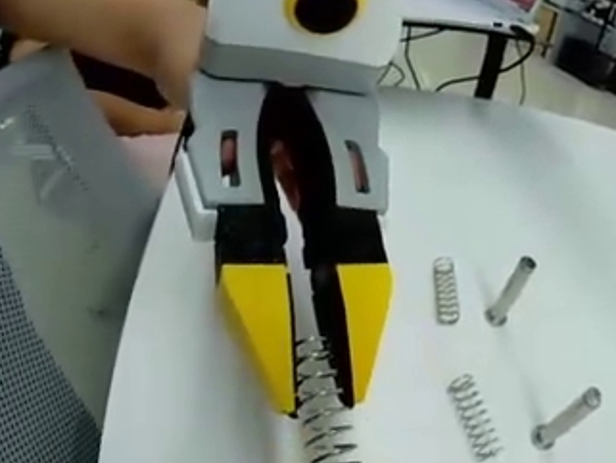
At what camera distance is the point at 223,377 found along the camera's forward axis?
221mm

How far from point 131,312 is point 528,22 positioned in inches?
20.12

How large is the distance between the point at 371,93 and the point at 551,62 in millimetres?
5106

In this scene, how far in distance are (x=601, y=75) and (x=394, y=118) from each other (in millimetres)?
4862

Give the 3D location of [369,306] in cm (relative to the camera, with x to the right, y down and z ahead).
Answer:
(2.1, 2.6, 13.8)

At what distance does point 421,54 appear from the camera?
3137 mm

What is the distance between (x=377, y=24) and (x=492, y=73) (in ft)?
2.043

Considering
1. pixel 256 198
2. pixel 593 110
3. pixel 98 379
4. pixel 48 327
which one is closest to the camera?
pixel 256 198

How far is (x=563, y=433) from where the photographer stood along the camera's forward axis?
0.174 m

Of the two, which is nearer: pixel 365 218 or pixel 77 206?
pixel 365 218

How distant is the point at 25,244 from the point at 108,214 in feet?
0.285

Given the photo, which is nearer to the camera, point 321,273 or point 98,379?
point 321,273

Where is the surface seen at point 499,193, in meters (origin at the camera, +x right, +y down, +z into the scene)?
(0.193, -0.044, 0.381)

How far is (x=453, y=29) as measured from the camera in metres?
0.413

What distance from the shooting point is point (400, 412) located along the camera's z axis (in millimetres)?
208

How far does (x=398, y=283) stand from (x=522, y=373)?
108mm

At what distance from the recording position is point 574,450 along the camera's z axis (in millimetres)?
184

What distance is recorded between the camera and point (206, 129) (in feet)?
0.477

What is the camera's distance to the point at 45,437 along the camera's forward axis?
0.570ft

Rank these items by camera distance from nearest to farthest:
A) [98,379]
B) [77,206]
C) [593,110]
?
1. [98,379]
2. [77,206]
3. [593,110]

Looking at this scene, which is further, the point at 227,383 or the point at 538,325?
the point at 538,325

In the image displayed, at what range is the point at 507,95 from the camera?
2870 mm

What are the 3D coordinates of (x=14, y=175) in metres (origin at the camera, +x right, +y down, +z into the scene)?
(-0.183, -0.043, 0.206)
